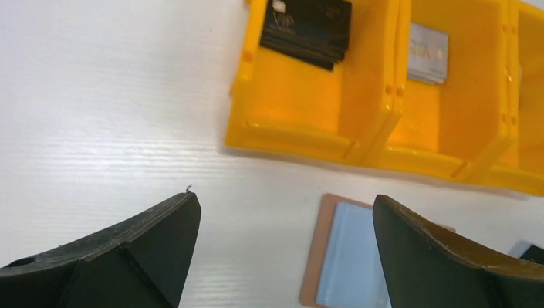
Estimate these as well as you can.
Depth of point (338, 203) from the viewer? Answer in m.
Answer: 0.320 metres
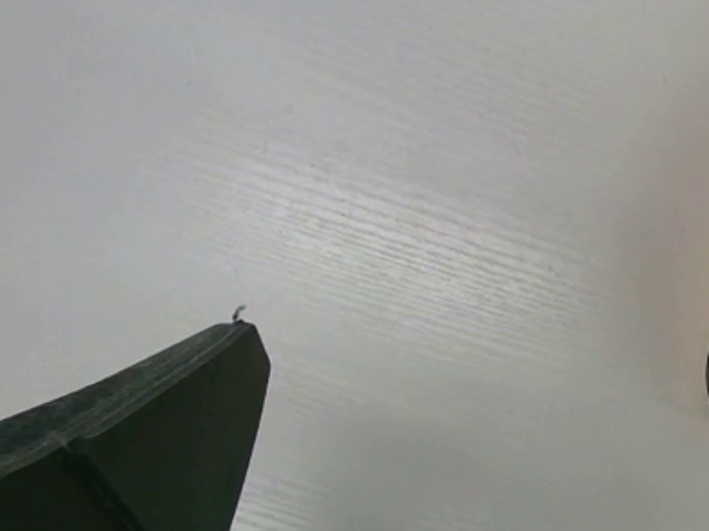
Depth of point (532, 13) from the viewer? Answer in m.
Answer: 0.327 metres
